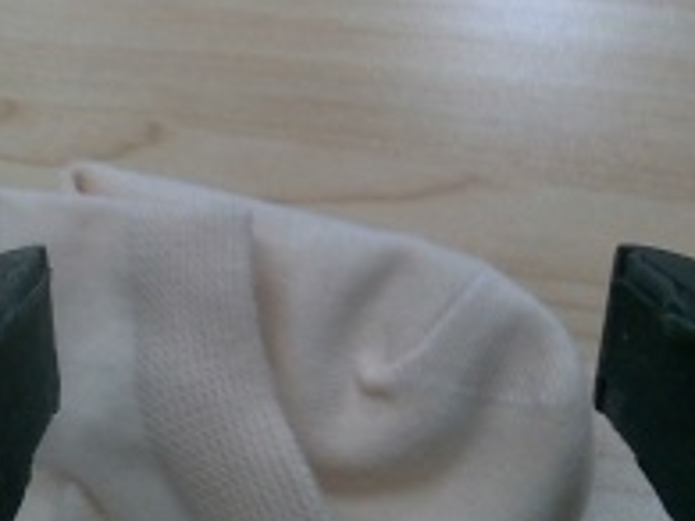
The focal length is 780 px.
(1) Between the soft ribbed-knit cloth sock seen at <315, 376> and pixel <347, 101>, how far is it? No need to be exact.
Solution: 69 mm
(2) Give the 3D distance separating pixel <625, 98> and pixel <443, 48>. No need to be exact.
Solution: 39 mm
(3) Pixel <315, 333> and pixel <87, 433>: distance? No need to be exact.
Solution: 36 mm
(4) How much distance separates the camera from the soft ribbed-knit cloth sock seen at <315, 376>? No need to be exact.
Solution: 117 mm
(5) Depth order question: does pixel <443, 48> come after pixel <315, 333> going away from the camera? (Y/N)
Solution: Y
